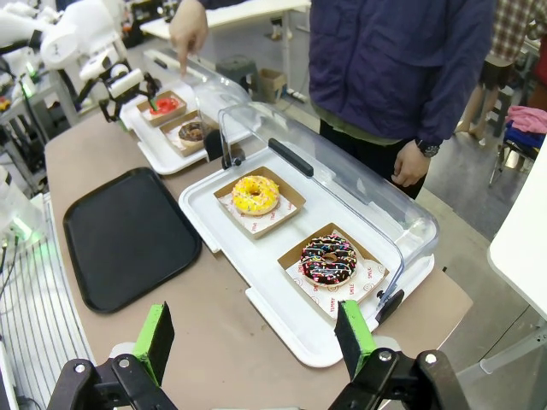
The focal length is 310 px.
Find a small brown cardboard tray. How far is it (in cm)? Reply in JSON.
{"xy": [257, 226], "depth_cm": 58.6}
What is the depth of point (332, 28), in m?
0.59
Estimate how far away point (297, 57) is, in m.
2.80
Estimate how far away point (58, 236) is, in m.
0.61
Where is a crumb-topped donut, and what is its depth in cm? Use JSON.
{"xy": [329, 258], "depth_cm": 49.5}
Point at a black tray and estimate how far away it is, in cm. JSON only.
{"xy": [132, 238], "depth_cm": 59.5}
